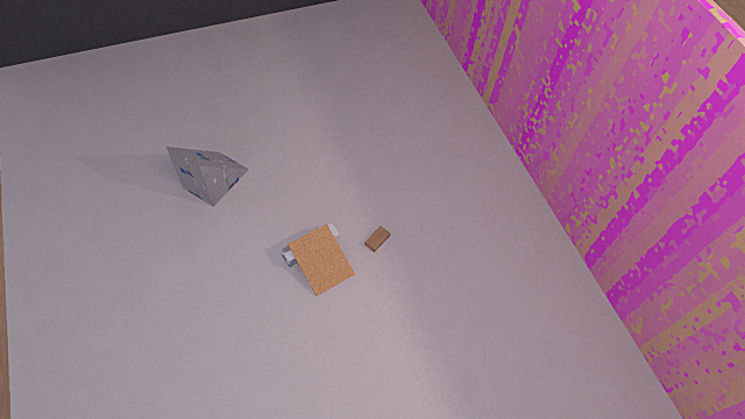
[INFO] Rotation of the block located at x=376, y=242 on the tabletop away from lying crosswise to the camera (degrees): 50°
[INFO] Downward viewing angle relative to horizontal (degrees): 58°
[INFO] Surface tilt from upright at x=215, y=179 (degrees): 0°
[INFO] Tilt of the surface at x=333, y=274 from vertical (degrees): 69°
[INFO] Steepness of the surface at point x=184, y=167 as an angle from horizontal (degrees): 90°
